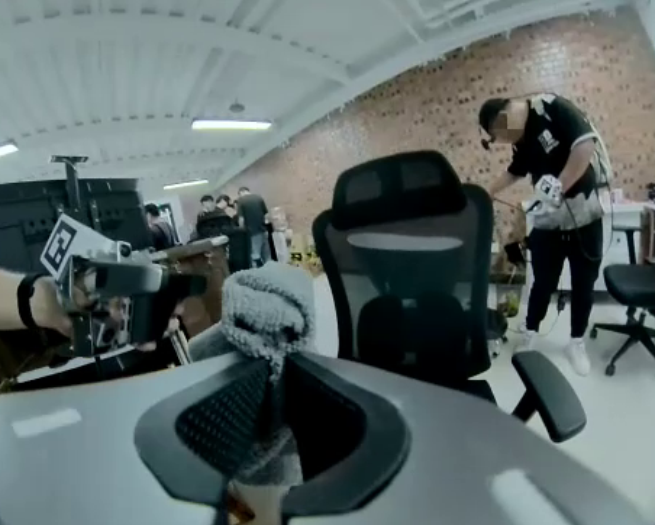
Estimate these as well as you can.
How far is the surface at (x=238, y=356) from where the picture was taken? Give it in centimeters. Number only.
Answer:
9.0
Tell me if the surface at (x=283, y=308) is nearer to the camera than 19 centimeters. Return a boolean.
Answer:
true
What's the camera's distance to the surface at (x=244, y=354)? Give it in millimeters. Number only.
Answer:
92
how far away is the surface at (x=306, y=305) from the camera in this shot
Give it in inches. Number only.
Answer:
4.1
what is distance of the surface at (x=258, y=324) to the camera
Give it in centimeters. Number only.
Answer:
9.5
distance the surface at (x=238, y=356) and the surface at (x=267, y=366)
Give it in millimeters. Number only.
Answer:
14
